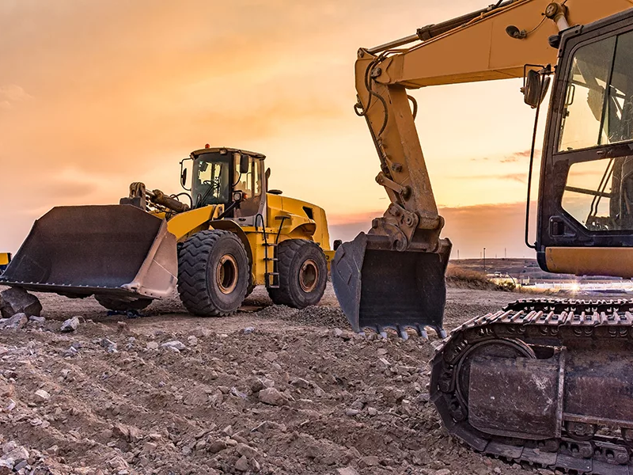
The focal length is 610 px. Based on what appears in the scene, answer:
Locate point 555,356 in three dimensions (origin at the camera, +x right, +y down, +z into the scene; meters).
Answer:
(1.40, 0.70, 3.58)

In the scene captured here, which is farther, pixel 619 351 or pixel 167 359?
pixel 167 359

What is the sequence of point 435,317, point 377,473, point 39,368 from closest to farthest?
point 377,473
point 39,368
point 435,317

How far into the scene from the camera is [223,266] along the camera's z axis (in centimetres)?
918

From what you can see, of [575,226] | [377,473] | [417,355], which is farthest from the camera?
[417,355]

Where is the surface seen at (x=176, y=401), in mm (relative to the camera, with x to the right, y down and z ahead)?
(-995, 1164, 4333)

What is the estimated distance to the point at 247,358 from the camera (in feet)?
18.4

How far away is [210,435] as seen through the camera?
3682 millimetres

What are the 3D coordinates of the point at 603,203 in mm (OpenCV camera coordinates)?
(1894, -227, 4034)

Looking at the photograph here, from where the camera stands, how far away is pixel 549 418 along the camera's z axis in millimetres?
3446

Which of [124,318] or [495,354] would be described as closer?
[495,354]

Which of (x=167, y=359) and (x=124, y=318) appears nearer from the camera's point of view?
(x=167, y=359)

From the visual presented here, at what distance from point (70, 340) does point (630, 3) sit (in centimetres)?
591

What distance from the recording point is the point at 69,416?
397 centimetres

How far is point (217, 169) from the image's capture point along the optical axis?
10.6m

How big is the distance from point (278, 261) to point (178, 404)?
6696 mm

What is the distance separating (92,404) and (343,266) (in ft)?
11.2

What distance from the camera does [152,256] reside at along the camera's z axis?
7.74 m

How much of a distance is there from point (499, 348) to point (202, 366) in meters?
2.59

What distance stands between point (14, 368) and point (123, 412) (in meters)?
1.43

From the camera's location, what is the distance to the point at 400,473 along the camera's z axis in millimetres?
3263

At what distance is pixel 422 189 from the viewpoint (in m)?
7.00

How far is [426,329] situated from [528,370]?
4.01 metres
